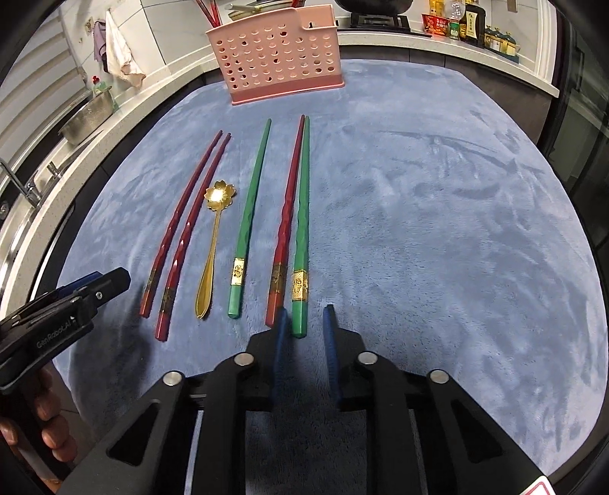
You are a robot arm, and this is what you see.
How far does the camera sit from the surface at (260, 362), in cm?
8.0
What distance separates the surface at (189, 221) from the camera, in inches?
7.3
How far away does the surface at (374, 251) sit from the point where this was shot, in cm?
14.5
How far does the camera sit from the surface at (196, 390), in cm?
6.5
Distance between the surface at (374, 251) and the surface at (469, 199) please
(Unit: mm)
97
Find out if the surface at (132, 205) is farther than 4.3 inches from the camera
Yes
